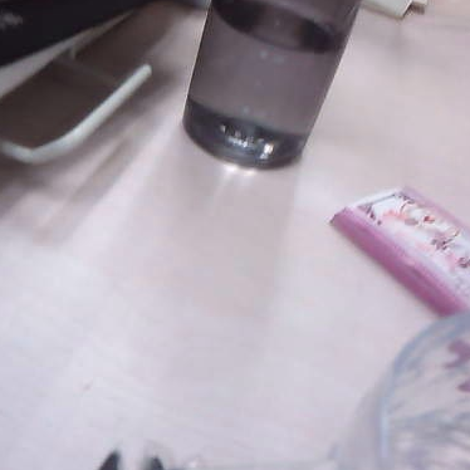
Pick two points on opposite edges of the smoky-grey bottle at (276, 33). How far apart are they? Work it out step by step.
True span ≈ 6.8 cm
Edges: (210, 5), (340, 61)
Apparent span = √((340 − 210)² + (61 − 5)²) = 142 px
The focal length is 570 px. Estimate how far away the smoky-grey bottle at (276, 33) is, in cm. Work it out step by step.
Depth = focal length × true span / apparent span = 570 × 6.8 / 142 = 27.3 cm
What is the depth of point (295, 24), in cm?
25.6
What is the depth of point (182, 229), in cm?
25.6
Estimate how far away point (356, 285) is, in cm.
25.2
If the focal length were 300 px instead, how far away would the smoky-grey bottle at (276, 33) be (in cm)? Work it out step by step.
Depth = focal length × true span / apparent span = 300 × 6.8 / 142 = 14.4 cm
